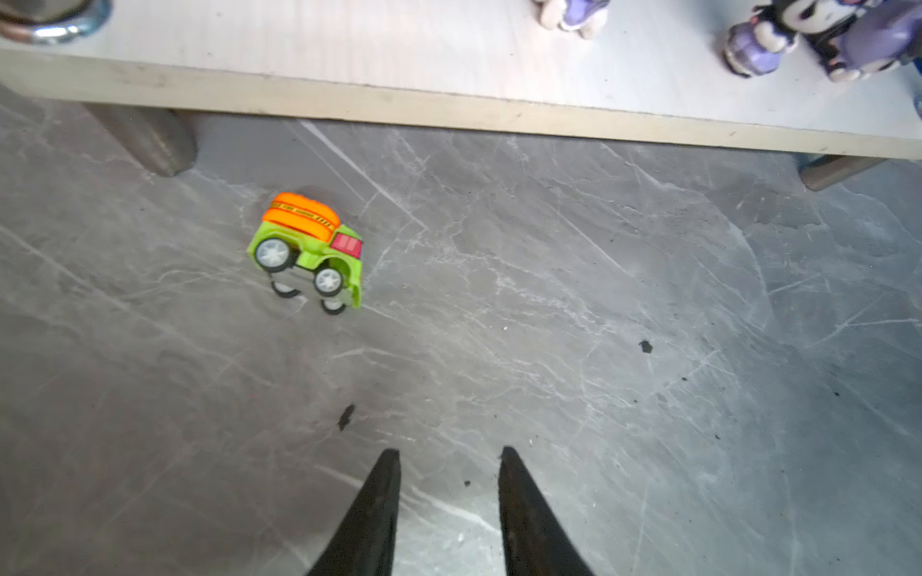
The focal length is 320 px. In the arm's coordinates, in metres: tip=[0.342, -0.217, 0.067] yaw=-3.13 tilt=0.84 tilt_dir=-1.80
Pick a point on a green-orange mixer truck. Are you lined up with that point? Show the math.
Green-orange mixer truck: at (306, 250)
Spot straight below the gripper: (415, 446)
Gap right in the picture ≈ -0.051 m
Gap up in the picture ≈ 0.072 m
Picture right, in the arm's axes = (cos(yaw), sin(yaw)) = (cos(-3.13), sin(-3.13)) = (-1.000, -0.012)
Picture up, in the arm's axes = (-sin(yaw), cos(yaw)) = (0.012, -1.000)
Move = gap right × picture right + gap up × picture up = -0.051 × (-1.000, -0.012) + 0.072 × (0.012, -1.000) = (0.052, -0.071) m
Goal = tip + move = (0.342, -0.217) + (0.052, -0.071) = (0.394, -0.288) m
Distance to move = √(0.052² + (-0.071)²) = 0.088 m
Lined up (within 0.02 m)? 0.088 ≥ 0.02, so no
